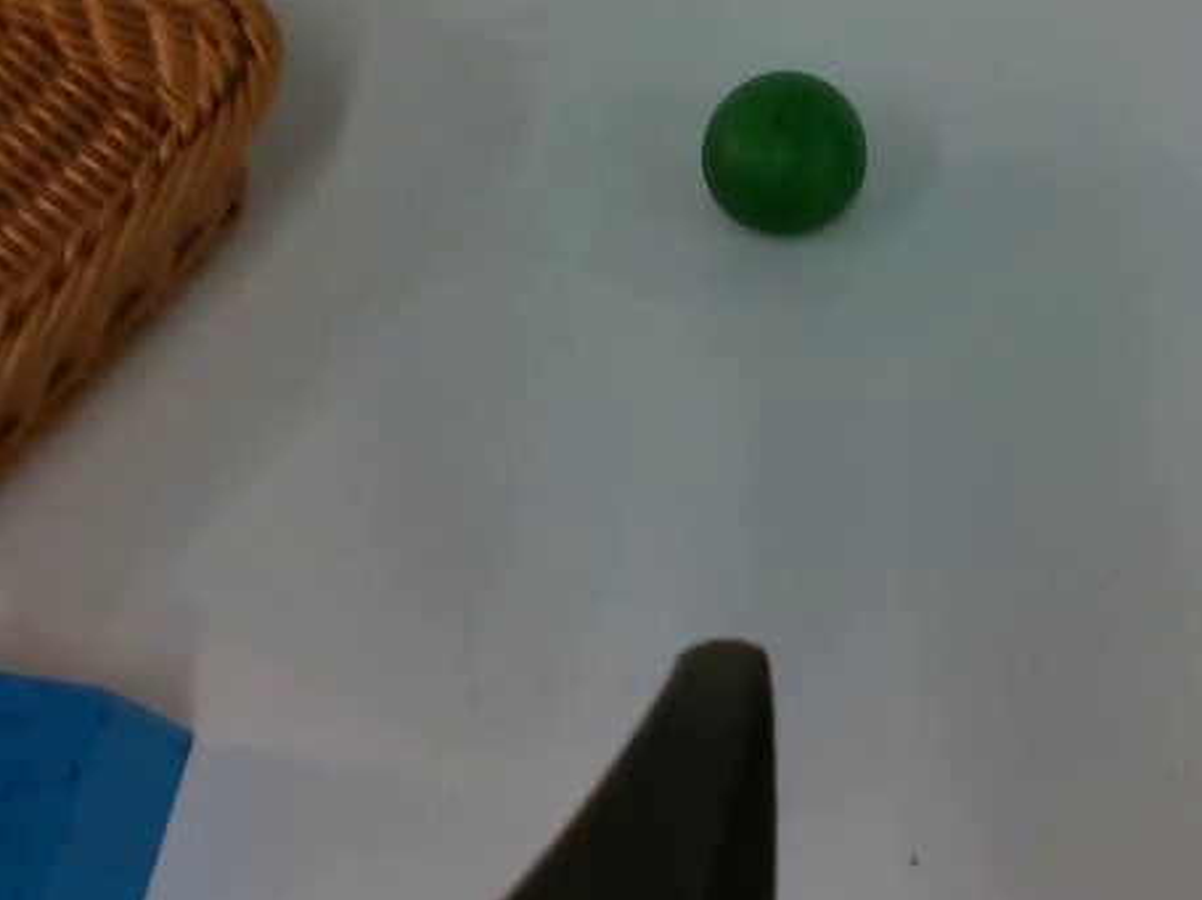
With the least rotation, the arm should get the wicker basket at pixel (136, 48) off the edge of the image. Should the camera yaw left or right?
right
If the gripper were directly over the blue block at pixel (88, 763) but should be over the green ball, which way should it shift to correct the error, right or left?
right
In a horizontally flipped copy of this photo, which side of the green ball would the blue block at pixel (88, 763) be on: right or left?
right
